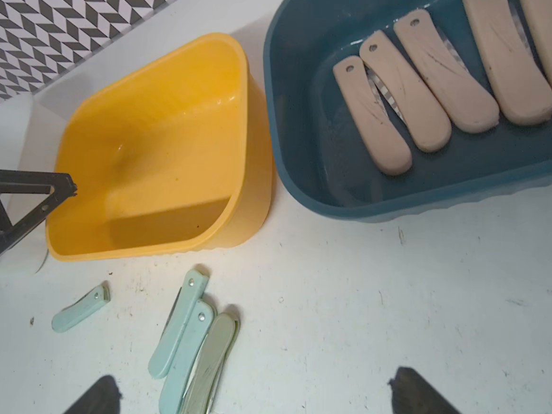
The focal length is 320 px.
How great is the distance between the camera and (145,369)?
28.0 centimetres

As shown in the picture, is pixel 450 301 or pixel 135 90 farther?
pixel 135 90

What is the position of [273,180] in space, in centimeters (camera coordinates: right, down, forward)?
(-0.4, -2.1, 28.1)

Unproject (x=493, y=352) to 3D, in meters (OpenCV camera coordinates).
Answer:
(0.114, 0.073, 0.196)

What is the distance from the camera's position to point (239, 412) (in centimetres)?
24.0

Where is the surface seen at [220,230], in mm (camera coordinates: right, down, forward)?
(-40, 16, 222)

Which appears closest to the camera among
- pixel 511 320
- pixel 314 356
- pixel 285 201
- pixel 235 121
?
pixel 511 320

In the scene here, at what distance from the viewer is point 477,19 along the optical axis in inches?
9.22

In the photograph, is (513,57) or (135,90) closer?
(513,57)

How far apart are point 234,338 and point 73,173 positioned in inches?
9.86

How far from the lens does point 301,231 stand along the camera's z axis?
0.259 metres

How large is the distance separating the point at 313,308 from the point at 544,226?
137mm

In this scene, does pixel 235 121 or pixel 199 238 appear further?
pixel 235 121

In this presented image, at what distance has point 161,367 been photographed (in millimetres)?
264

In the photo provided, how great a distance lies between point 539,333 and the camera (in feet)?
0.630

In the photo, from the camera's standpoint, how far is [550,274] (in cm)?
19.7

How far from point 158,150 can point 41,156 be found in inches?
7.44

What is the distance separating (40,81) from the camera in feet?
1.795

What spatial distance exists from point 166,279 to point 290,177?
0.172 meters

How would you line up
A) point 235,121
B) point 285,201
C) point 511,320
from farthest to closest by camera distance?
point 235,121
point 285,201
point 511,320

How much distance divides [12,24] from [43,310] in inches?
16.40

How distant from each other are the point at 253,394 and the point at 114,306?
17.3cm

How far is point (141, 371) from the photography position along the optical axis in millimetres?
282
